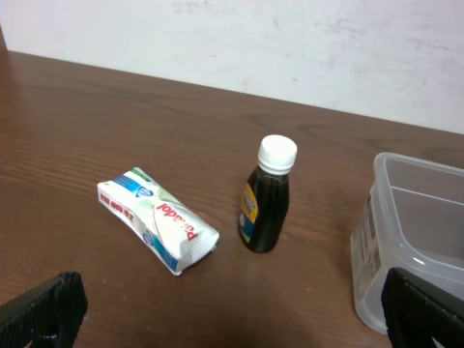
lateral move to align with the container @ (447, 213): Right by 21.1 centimeters.
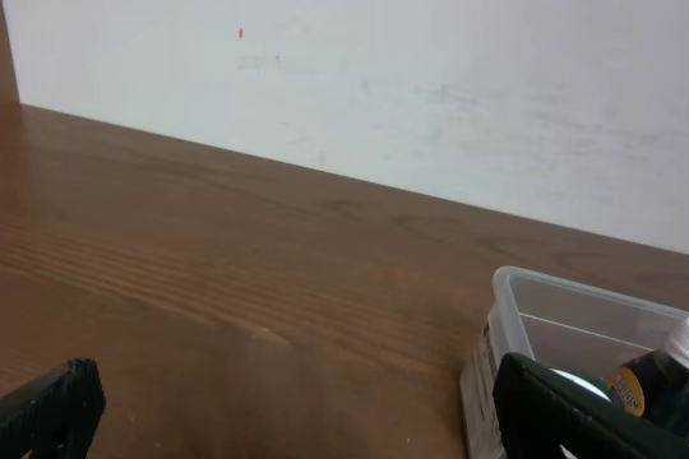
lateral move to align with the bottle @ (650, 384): Right by 21.0 centimeters.
